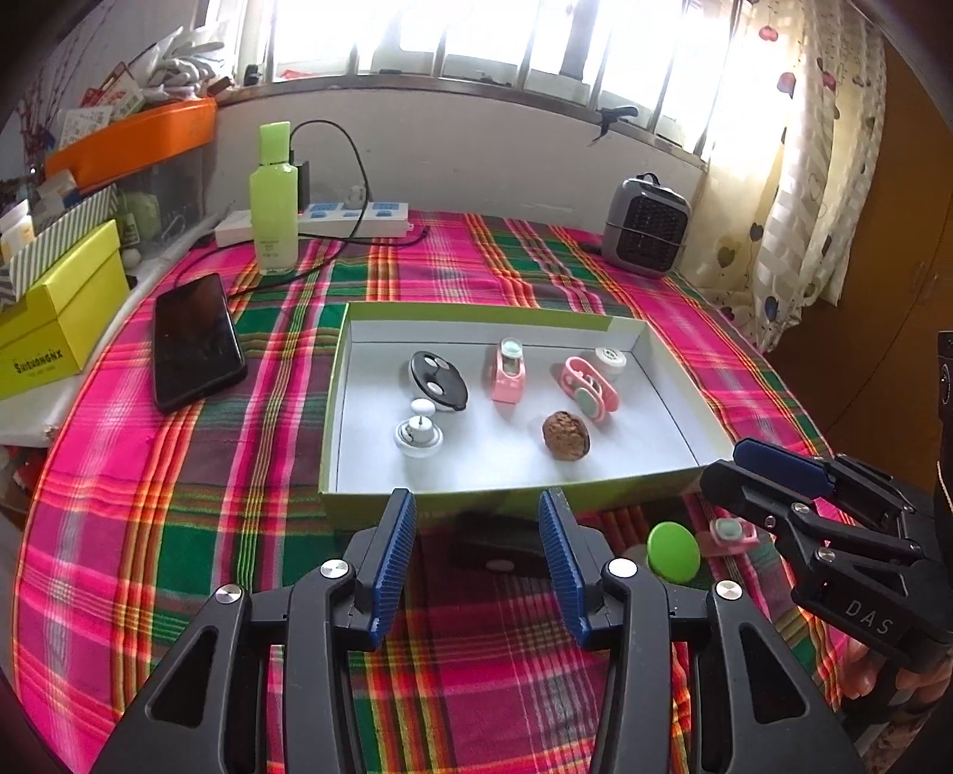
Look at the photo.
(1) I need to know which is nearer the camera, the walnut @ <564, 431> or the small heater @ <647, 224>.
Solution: the walnut
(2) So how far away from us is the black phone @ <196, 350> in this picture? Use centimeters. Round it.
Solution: ~21 centimeters
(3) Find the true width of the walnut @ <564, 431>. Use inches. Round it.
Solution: ~1 inch
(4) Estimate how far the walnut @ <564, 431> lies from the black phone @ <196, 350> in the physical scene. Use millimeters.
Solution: ~260 millimeters
